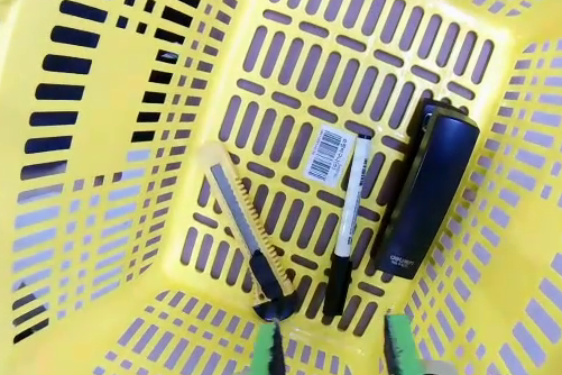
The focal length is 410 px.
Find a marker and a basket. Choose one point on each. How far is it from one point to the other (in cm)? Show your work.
Marker: pixel (341, 272), depth ≈ 28.9 cm
Basket: pixel (103, 284), depth ≈ 24.4 cm
Offset across the image ≈ 16.0 cm
Depth offset = 28.9 - 24.4 = 4.5 cm
Total distance = sqrt(offset across the image^2 + depth offset^2) = sqrt(16.0^2 + 4.5^2) = 16.6 cm
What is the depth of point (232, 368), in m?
0.262
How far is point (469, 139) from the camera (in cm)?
21.7
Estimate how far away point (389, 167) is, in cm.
27.8
